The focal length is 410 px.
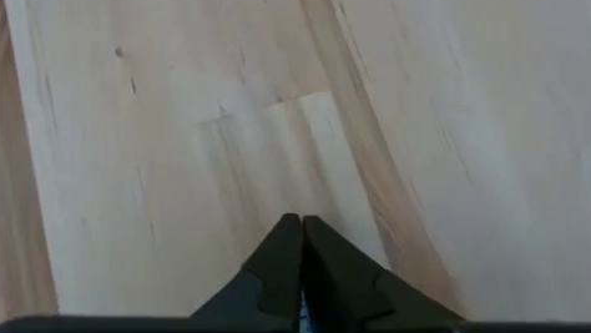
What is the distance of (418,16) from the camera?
123mm

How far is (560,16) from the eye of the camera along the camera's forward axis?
0.128m

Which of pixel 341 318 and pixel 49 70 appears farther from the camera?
pixel 49 70

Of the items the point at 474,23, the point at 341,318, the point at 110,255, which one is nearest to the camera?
the point at 341,318

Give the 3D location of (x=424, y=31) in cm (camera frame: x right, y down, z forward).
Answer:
(3.7, -3.9, 12.0)

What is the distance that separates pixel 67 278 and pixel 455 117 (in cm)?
11.2

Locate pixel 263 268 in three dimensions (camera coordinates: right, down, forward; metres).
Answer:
(-0.006, 0.019, 0.073)

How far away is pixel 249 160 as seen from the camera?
0.106m

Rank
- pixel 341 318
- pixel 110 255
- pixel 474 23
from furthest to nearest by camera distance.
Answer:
pixel 474 23, pixel 110 255, pixel 341 318

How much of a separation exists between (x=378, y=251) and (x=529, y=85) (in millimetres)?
66

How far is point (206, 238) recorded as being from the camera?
0.336ft

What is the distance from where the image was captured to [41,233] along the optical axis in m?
0.100

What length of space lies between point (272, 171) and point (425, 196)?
0.137 ft

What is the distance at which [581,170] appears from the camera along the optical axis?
0.382 ft

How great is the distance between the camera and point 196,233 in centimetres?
10.3

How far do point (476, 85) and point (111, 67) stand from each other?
10.4cm

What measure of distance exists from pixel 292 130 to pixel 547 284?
7.9 cm

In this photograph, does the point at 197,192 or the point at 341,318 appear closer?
the point at 341,318

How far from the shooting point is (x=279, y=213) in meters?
0.104

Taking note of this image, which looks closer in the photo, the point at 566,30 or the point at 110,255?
the point at 110,255

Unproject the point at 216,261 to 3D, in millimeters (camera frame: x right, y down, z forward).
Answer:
(-20, 24, 101)

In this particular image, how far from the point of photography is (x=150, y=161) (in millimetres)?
106

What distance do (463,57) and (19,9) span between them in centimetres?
12.9
